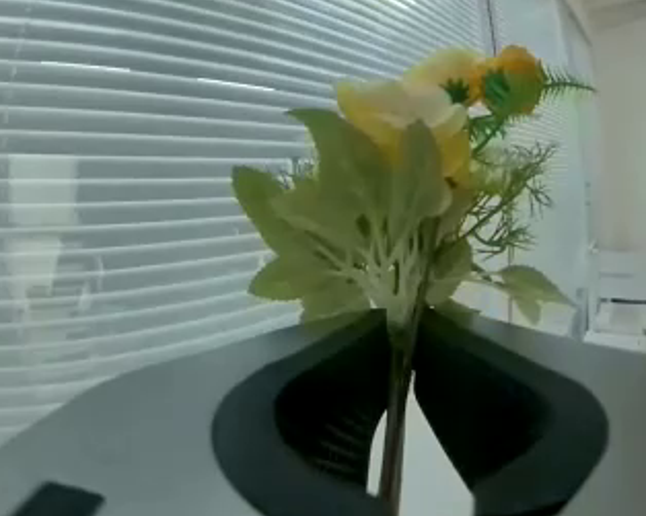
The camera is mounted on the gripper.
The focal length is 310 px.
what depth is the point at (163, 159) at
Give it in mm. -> 314 millimetres.
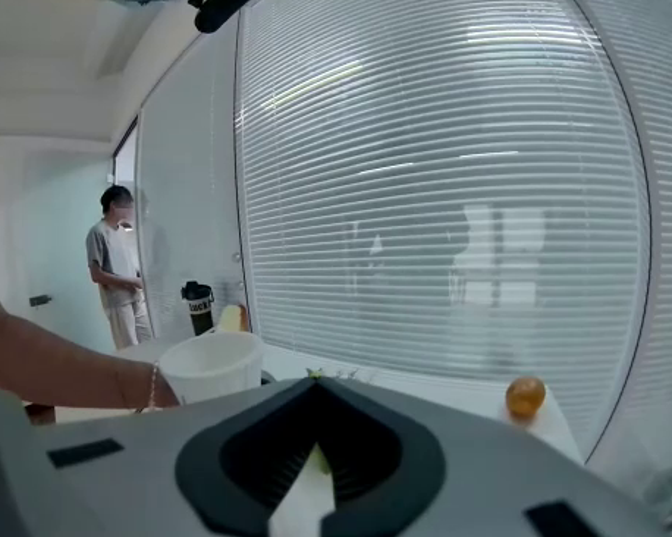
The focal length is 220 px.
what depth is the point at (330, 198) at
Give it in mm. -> 544 millimetres.
